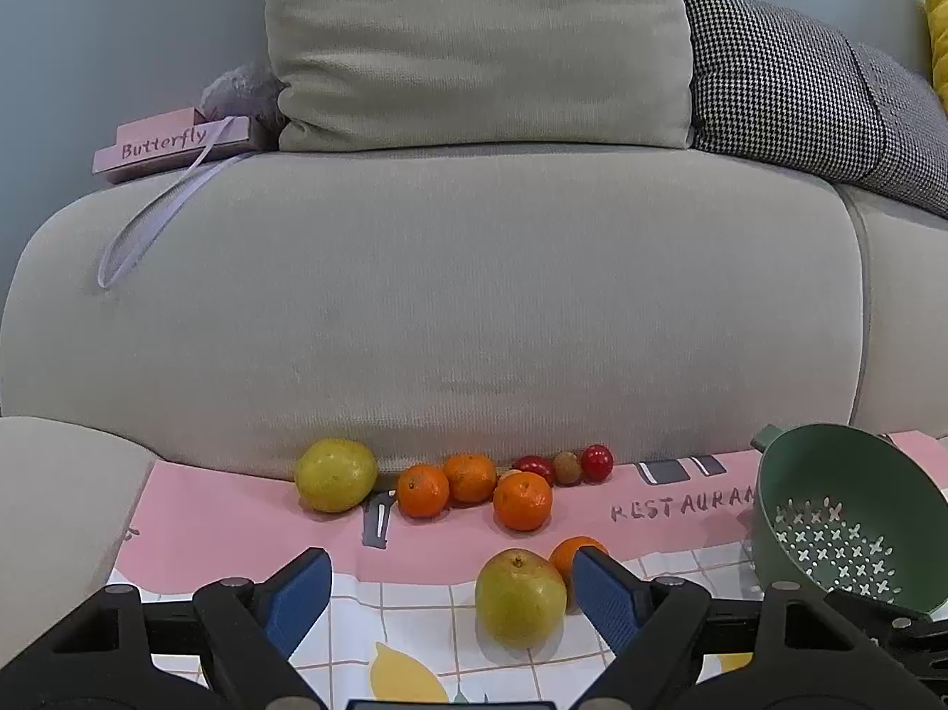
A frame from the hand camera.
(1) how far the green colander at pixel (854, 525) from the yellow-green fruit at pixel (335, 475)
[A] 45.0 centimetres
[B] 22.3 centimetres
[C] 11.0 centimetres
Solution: [A] 45.0 centimetres
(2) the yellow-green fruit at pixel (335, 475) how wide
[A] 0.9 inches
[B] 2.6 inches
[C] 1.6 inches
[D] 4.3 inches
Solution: [B] 2.6 inches
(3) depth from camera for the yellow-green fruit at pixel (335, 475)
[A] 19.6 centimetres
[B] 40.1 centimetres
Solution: [B] 40.1 centimetres
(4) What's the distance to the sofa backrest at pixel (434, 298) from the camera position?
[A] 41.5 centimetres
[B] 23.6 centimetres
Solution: [A] 41.5 centimetres
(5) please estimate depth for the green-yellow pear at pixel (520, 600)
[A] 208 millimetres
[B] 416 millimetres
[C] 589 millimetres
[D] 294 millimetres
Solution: [D] 294 millimetres
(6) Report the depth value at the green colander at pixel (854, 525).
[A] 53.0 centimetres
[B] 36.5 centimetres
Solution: [B] 36.5 centimetres
